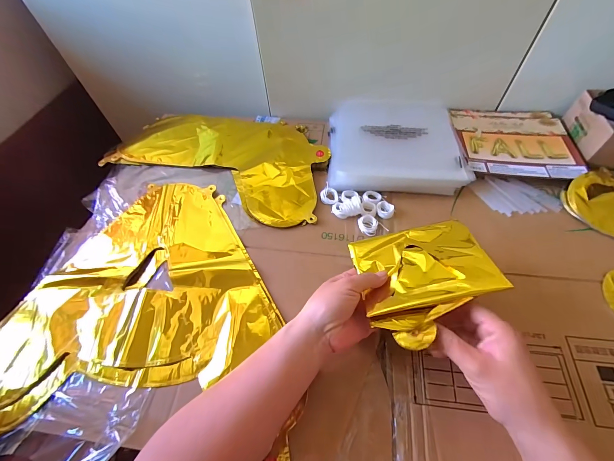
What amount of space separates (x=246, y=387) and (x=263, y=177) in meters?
0.334

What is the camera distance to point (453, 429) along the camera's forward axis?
0.307 m

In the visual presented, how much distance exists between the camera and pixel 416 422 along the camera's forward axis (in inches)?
12.25

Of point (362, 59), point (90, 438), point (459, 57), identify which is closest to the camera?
point (90, 438)

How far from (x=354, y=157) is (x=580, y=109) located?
0.410m

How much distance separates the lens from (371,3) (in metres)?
0.622

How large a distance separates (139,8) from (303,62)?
401 millimetres

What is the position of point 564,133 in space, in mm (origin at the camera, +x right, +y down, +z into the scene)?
(467, -176, 524)

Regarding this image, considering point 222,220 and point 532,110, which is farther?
point 532,110

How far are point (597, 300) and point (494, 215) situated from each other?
0.520 feet

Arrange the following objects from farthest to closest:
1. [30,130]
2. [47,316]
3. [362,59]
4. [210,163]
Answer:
[30,130] → [362,59] → [210,163] → [47,316]

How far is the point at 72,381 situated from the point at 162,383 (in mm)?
118

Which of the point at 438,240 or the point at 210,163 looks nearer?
the point at 438,240

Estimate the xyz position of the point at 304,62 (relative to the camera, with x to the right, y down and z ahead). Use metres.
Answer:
(-0.006, -0.392, 0.674)

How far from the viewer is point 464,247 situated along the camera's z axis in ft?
1.079

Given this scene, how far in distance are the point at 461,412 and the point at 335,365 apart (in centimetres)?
14.3

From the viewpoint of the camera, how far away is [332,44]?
2.190 feet

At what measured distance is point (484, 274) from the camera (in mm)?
294

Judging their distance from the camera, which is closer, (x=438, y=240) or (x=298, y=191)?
(x=438, y=240)

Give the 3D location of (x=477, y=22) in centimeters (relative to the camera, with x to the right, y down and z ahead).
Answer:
(33.4, -40.7, 56.4)

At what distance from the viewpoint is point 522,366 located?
0.826ft

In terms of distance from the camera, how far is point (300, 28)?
639mm

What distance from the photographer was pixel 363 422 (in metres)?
0.313
